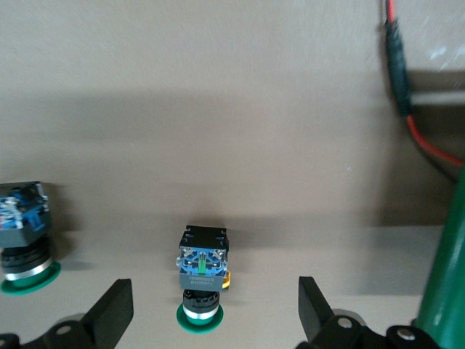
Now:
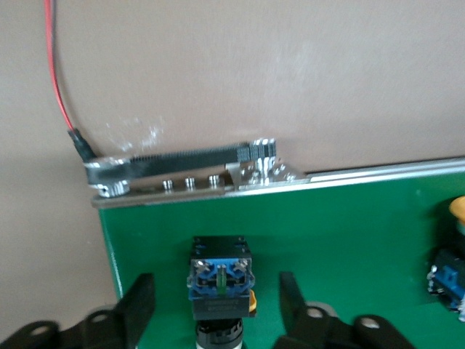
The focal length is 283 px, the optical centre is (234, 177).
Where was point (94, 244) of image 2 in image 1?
[353, 171]
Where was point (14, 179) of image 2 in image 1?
[293, 82]
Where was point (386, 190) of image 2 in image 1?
out of view
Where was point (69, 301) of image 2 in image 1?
[304, 231]
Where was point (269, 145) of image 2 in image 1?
out of view
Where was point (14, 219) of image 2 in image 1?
[278, 131]
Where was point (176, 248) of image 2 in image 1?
out of view
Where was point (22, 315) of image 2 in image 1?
[253, 239]
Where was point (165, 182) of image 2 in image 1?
out of view
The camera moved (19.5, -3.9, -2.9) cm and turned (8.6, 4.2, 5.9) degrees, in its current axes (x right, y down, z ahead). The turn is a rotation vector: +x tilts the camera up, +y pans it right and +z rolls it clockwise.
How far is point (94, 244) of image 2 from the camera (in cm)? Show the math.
Match in image 1: (353, 171)
Lens distortion: small
With the camera's turn undone = (353, 171) rotated by (-8.6, -4.2, -5.9) degrees = (331, 202)
Parallax in x = 331 - 94 = 237 px
Pixels from centre = 331 - 234 = 97 px
Depth = (focal length · move right - pixels from centre · move ahead) / parallax = (283 · 19.5 - 97 · (-2.9)) / 237 = (5518.5 - (-281.3)) / 237 = 5799.8 / 237 = 24.5 cm
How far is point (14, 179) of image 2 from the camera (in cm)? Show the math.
Match in image 1: (293, 82)
Lens distortion: small
With the camera's turn undone = (293, 82) rotated by (-8.6, -4.2, -5.9) degrees = (262, 124)
Parallax in x = 262 - 14 = 248 px
Pixels from centre = 262 - 234 = 28 px
Depth = (focal length · move right - pixels from centre · move ahead) / parallax = (283 · 19.5 - 28 · (-2.9)) / 248 = (5518.5 - (-81.2)) / 248 = 5599.7 / 248 = 22.6 cm
